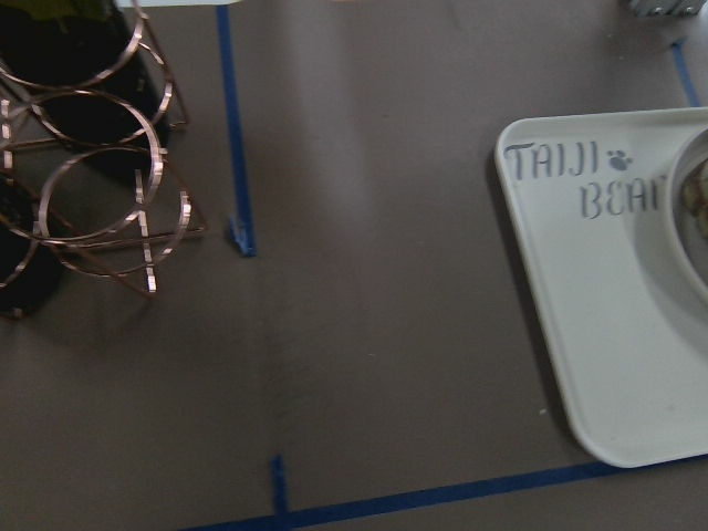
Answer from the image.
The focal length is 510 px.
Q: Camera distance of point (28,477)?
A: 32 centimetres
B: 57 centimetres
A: A: 32 centimetres
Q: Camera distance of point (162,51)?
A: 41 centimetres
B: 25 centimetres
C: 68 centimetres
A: A: 41 centimetres
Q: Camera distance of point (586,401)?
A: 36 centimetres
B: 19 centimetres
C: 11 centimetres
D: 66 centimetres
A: A: 36 centimetres
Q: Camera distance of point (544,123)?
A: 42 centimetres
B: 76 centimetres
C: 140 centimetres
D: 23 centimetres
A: A: 42 centimetres
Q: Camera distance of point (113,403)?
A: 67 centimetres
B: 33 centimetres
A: B: 33 centimetres
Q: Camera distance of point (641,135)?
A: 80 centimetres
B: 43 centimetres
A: B: 43 centimetres
